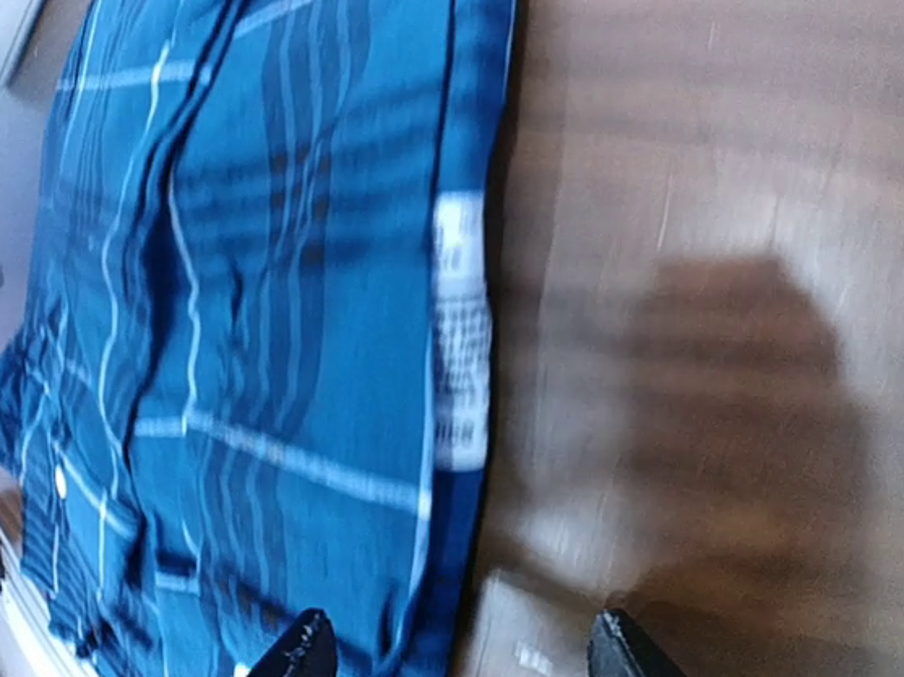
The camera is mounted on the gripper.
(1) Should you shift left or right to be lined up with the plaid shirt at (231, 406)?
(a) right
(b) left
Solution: b
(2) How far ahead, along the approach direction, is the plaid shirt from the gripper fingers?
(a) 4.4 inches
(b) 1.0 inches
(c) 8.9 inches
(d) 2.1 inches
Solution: d
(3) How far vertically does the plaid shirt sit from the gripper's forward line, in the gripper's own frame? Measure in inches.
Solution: 0.8 inches up.
